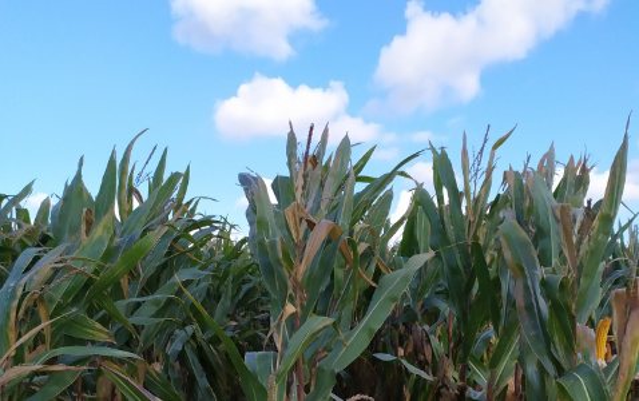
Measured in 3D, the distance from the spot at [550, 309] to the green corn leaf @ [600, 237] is 0.3 m.
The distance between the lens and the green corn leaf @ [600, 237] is 3.0 m.
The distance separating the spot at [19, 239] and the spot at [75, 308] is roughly 0.7 m.
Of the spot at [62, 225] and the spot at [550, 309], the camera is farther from the spot at [62, 225].
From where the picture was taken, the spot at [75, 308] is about 3.0 m away.
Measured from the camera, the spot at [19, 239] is 3.6 m away.
